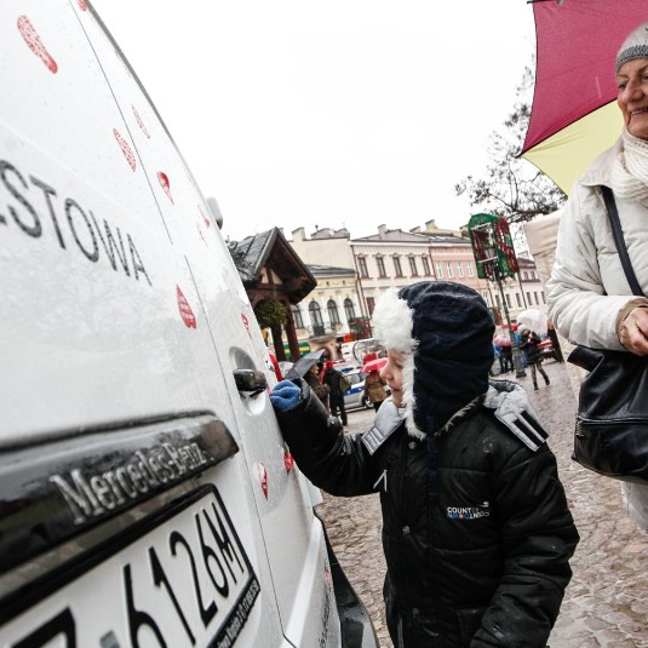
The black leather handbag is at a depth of 1.49m.
